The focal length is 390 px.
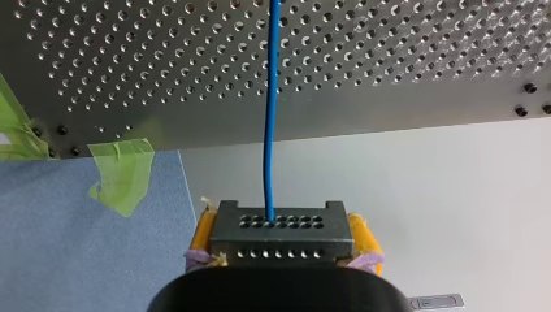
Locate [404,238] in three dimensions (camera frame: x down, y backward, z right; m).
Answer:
(0.137, -0.751, 0.244)

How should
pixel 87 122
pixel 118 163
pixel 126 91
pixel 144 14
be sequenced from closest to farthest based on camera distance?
pixel 144 14
pixel 126 91
pixel 87 122
pixel 118 163

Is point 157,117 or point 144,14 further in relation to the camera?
point 157,117

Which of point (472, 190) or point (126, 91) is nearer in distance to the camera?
point (126, 91)

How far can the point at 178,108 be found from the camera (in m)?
0.42

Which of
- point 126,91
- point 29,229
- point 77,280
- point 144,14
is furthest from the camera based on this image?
point 77,280

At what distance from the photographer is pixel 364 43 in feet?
1.22

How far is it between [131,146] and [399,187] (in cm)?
44.5

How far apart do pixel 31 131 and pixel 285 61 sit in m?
0.29

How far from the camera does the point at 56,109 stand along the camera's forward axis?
41.5 cm

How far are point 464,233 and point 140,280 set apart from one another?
1.925 ft

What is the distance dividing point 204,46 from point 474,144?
1.536 ft

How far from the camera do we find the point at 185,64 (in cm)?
38.2

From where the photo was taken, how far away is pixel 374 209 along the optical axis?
2.324ft

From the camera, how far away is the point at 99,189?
1.510 feet

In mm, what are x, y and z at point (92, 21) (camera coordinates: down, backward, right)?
(-130, -351, -165)

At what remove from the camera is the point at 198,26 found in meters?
0.36

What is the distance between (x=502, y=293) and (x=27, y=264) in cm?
84.4

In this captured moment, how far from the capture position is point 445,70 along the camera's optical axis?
39.3cm

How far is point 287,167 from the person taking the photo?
2.184 feet

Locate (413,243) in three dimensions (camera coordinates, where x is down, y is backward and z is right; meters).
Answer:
(0.148, -0.758, 0.264)

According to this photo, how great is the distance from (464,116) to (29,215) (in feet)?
1.92
